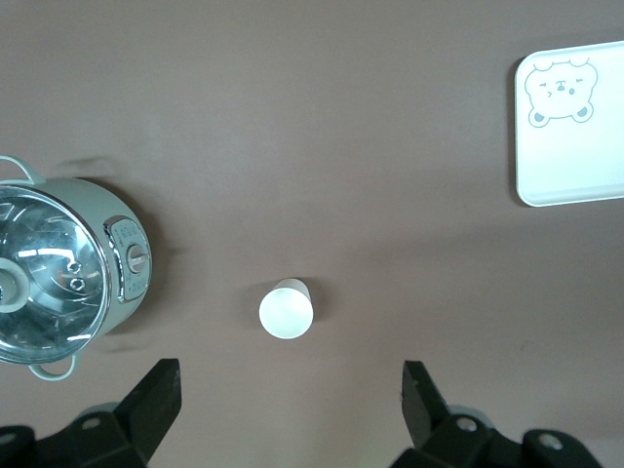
The z-distance from the camera to the spot at pixel (x=528, y=318) is 24.2 inches.
Seen from the camera, the spot at pixel (x=178, y=452) lies at a depth of 27.0 inches.
The spot at pixel (x=373, y=135) and the spot at pixel (x=528, y=318) are 15.4 inches apart.
The distance of the spot at pixel (x=253, y=389) from the spot at pixel (x=90, y=120) is about 20.2 inches.
From the lens, the spot at pixel (x=257, y=355) is about 25.4 inches away.
